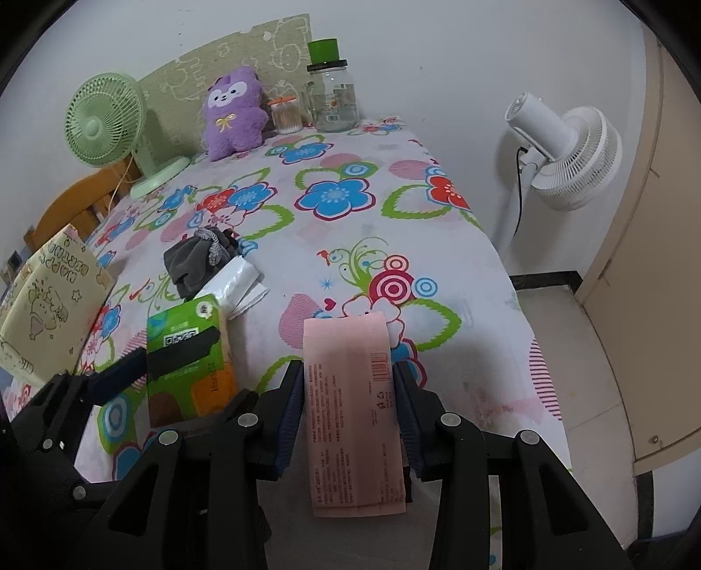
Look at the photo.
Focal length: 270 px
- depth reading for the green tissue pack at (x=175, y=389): 11.0 cm
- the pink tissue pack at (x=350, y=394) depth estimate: 10.5 cm
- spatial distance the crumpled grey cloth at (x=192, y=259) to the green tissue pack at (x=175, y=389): 9.7 cm
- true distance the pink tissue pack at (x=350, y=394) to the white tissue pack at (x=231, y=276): 11.6 cm
